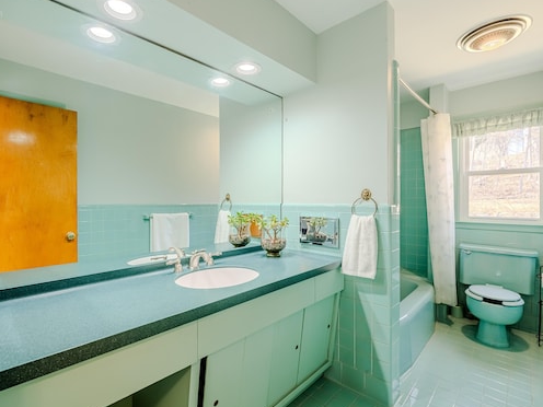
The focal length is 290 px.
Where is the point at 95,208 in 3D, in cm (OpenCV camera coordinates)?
(-76, 2, 118)

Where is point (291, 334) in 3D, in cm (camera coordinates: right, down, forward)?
(10, 69, 152)

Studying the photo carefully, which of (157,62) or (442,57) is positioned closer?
(157,62)

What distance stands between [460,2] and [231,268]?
6.61 ft

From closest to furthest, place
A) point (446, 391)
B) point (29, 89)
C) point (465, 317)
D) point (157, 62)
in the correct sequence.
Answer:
point (29, 89)
point (157, 62)
point (446, 391)
point (465, 317)

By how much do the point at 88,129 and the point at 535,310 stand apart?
364 cm

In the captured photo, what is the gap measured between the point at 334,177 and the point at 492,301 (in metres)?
1.69

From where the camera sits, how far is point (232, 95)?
1971 mm

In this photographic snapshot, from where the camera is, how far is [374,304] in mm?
1768

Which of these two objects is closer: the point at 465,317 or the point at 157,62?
the point at 157,62

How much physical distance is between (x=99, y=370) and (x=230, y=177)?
4.35ft

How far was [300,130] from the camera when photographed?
2.05 meters

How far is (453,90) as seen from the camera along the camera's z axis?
3010mm

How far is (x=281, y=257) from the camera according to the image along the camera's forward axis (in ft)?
6.26

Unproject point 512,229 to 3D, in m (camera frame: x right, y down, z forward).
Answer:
(2.19, 0.23, 2.75)

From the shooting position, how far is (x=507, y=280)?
2.65 m

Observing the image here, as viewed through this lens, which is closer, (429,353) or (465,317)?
(429,353)

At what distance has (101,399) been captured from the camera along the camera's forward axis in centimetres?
77

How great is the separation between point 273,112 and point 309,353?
1671 millimetres

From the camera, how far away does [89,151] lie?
3.82 ft

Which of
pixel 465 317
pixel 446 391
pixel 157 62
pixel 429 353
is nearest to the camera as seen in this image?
pixel 157 62

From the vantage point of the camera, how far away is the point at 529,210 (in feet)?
8.98

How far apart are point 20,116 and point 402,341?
2400 millimetres
